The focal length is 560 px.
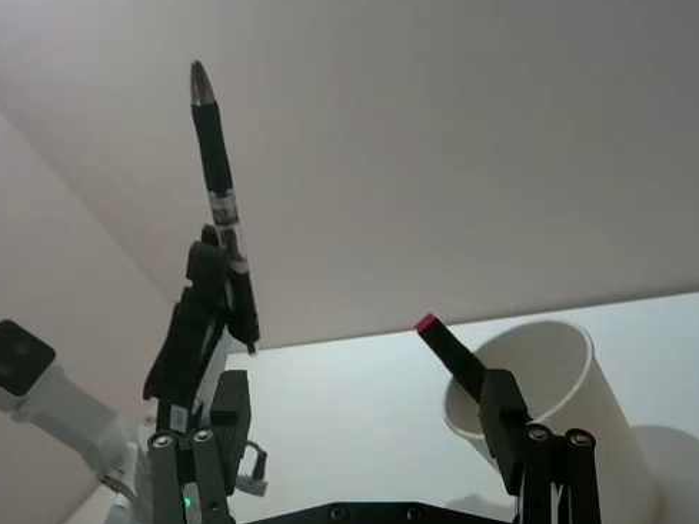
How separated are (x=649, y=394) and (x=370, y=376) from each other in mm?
319

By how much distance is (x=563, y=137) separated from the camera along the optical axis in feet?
1.384

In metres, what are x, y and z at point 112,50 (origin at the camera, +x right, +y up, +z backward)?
(-0.282, 0.251, -0.655)

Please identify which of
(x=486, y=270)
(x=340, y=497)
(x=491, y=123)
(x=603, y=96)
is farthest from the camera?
(x=486, y=270)

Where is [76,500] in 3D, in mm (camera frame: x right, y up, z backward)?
(-449, -393, -897)

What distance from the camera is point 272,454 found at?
2.079 ft

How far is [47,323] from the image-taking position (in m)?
0.908

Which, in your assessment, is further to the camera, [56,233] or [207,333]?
[56,233]

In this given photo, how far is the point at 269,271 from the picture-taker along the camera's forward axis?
0.785 metres

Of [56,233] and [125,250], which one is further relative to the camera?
[125,250]

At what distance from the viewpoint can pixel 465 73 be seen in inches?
16.99

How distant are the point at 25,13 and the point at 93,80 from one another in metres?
0.119

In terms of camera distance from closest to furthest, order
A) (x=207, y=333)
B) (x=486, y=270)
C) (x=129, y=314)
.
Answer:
1. (x=207, y=333)
2. (x=486, y=270)
3. (x=129, y=314)

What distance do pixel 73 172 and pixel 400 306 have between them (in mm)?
620

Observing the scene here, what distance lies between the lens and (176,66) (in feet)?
2.001

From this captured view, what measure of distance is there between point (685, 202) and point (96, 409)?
0.433 meters

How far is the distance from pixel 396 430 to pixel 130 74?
20.09 inches

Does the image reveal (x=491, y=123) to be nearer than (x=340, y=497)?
Yes

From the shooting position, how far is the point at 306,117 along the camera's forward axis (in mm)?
553

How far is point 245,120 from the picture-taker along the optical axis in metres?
0.607

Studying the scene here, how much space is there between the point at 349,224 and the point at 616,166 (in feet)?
0.941

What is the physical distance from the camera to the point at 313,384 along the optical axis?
71.6cm

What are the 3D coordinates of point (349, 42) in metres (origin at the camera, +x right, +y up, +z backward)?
(0.000, 0.184, -0.470)
